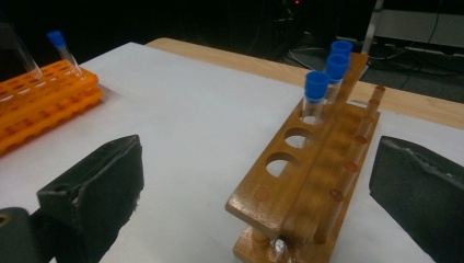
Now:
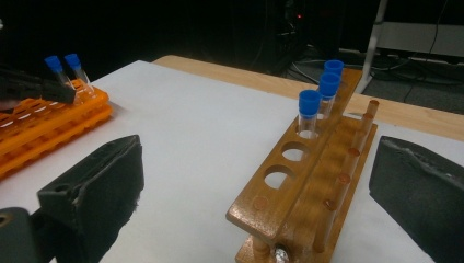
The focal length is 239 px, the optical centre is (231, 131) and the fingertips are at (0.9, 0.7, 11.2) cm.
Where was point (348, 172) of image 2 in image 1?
[353, 160]
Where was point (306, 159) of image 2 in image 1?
[311, 146]
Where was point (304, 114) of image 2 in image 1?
[310, 97]
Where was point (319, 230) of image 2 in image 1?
[322, 221]
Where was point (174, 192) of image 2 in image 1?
[169, 181]
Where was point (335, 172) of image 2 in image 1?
[337, 161]
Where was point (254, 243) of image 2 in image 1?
[253, 234]
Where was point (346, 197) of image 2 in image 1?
[351, 187]
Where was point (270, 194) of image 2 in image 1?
[273, 183]
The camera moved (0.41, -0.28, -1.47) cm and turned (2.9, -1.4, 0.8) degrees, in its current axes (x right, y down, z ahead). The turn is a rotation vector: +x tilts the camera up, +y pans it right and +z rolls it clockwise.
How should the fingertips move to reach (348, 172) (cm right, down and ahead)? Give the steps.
In image 1: (353, 160)
Lens distortion: small
Corrected for the turn = (353, 160) rotated by (-2.9, 1.4, -0.8) degrees = (362, 171)
Parallax in x = 362 - 348 = 14 px
Pixels from centre = 362 - 231 = 131 px
Depth = (focal length * move right - pixels from centre * move ahead) / parallax = (239 * 0.41 - 131 * (-1.47)) / 14 = (97.99 - (-192.57)) / 14 = 290.56 / 14 = 20.8 cm
Right of the camera = (x - centre x) * depth / focal length = (348 - 231) * 20.8 / 239 = 10.2 cm
Down from the camera = (y - centre y) * depth / focal length = (172 - 131) * 20.8 / 239 = 3.6 cm
From the fingertips = (right, down, depth) - fingertips = (10.2, 3.6, 20.8) - (0.9, 0.7, 11.2) = (9.3, 2.9, 9.6) cm
Between the fingers? no
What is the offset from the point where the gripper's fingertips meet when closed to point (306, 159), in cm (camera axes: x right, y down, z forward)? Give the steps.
In image 1: (311, 146)
Lens distortion: small
Corrected for the turn = (311, 146) rotated by (-2.9, 1.4, -0.8) degrees = (318, 157)
Parallax in x = 318 - 306 = 12 px
Pixels from centre = 318 - 231 = 87 px
Depth = (focal length * move right - pixels from centre * move ahead) / parallax = (239 * 0.41 - 87 * (-1.47)) / 12 = (97.99 - (-127.89)) / 12 = 225.88 / 12 = 18.8 cm
Right of the camera = (x - centre x) * depth / focal length = (306 - 231) * 18.8 / 239 = 5.9 cm
Down from the camera = (y - centre y) * depth / focal length = (159 - 131) * 18.8 / 239 = 2.2 cm
From the fingertips = (right, down, depth) - fingertips = (5.9, 2.2, 18.8) - (0.9, 0.7, 11.2) = (5.0, 1.5, 7.6) cm
Between the fingers? no
